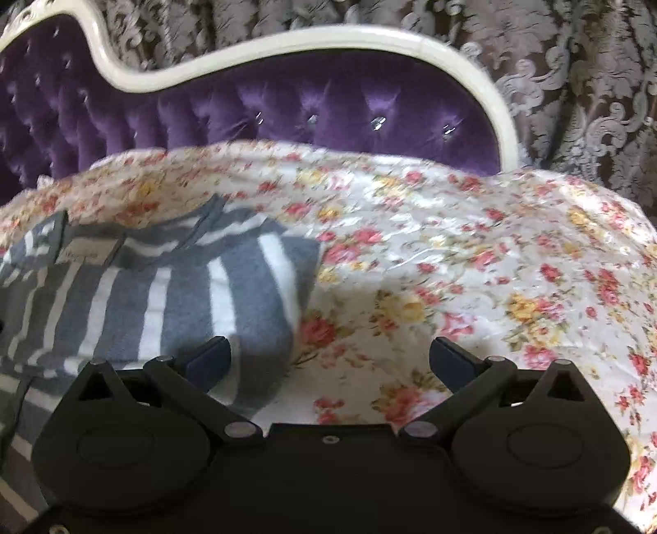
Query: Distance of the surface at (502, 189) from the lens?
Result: 33 cm
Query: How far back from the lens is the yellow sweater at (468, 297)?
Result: No yellow sweater in view
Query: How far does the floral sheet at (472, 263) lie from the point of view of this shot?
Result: 21 cm
